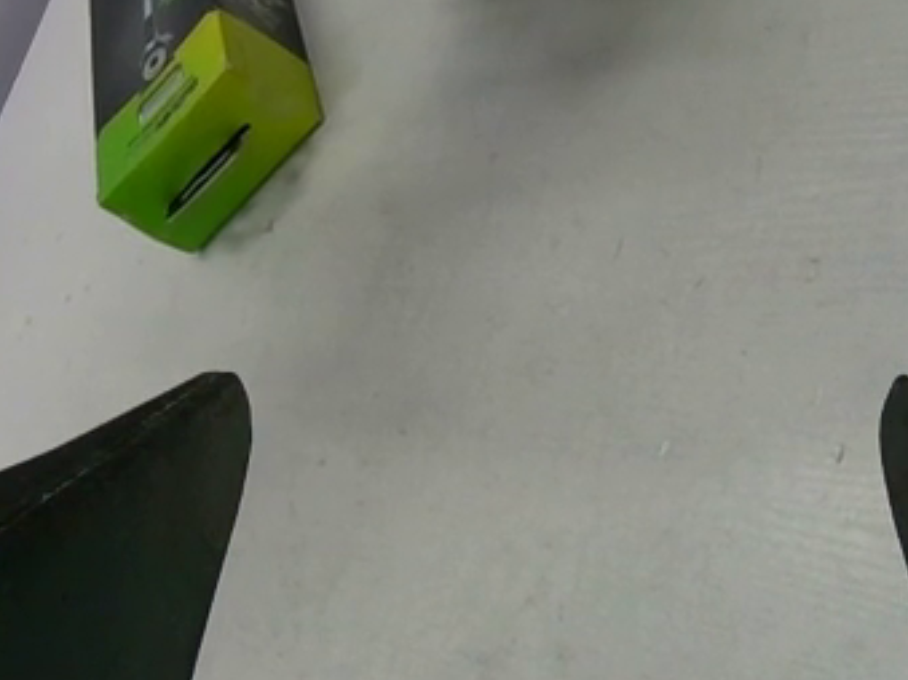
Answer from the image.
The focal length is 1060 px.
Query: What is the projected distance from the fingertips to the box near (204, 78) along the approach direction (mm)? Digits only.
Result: 271
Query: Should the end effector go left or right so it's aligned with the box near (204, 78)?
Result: left
